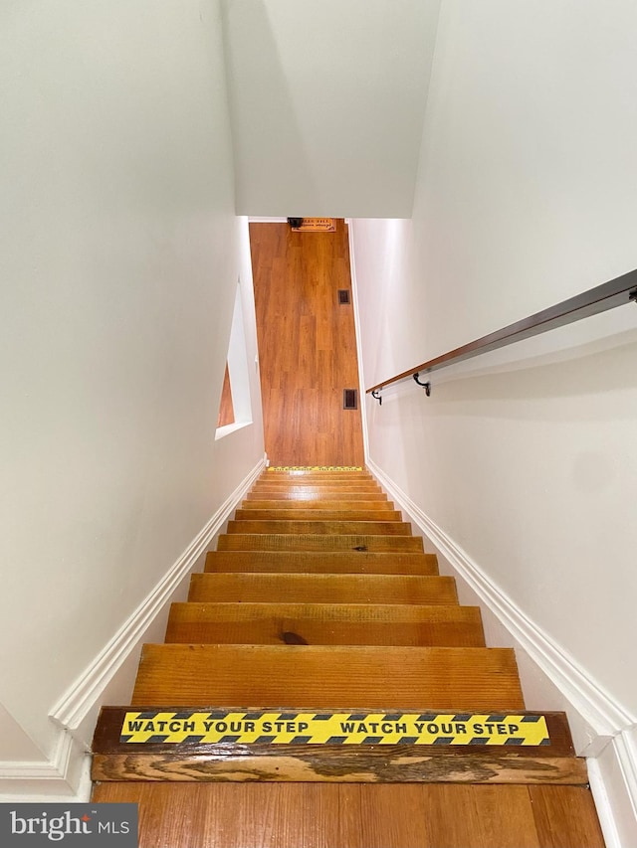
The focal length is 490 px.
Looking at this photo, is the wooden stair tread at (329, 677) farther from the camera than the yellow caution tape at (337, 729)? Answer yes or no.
yes
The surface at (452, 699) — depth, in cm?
103.0
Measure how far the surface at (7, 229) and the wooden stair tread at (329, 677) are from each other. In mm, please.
990
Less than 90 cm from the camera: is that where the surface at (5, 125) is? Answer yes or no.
yes
